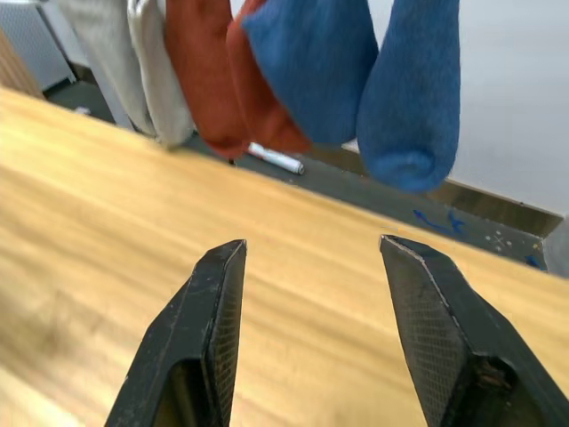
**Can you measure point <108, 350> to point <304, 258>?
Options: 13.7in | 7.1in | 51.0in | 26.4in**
7.1in

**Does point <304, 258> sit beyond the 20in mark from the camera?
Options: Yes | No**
No

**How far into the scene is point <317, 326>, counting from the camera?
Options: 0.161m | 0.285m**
0.285m

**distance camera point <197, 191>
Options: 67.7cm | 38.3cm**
38.3cm

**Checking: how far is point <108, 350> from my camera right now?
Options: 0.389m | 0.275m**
0.275m

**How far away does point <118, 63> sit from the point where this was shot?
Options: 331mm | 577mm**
331mm

